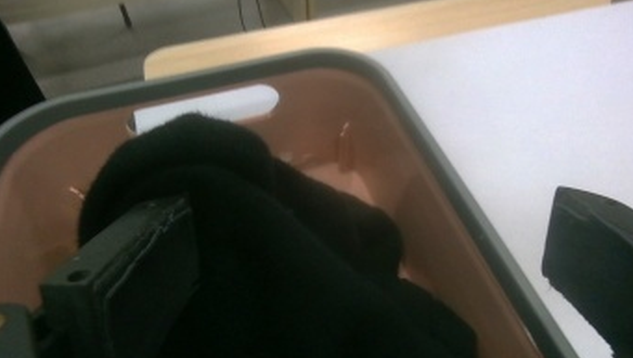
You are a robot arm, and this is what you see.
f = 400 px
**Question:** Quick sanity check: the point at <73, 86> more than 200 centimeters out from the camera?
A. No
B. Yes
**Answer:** A.

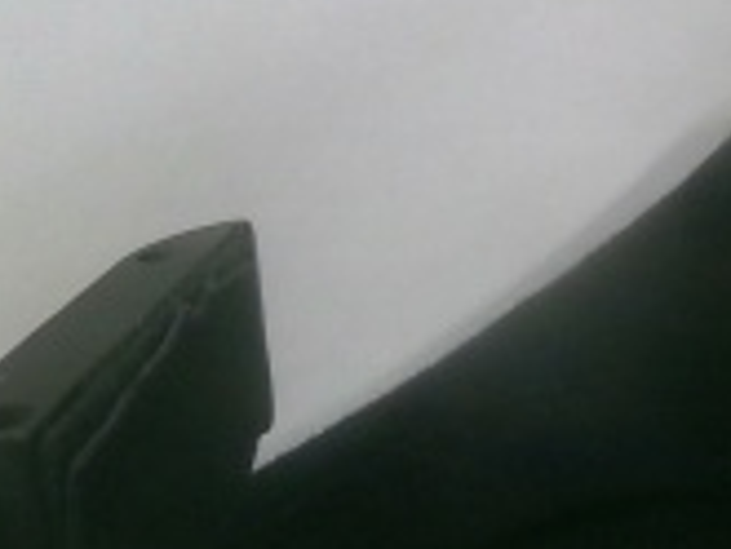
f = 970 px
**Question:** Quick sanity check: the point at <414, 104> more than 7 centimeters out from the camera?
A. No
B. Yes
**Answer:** B.

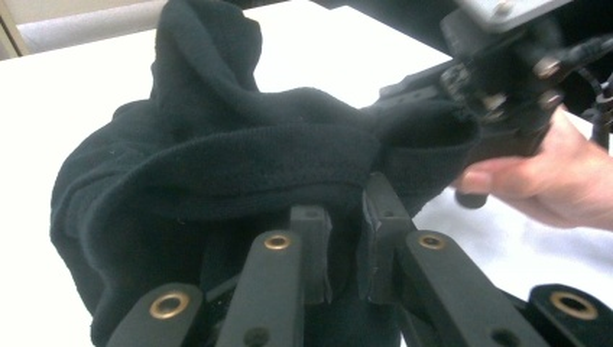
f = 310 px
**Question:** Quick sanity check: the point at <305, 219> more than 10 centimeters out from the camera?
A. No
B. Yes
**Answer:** A.

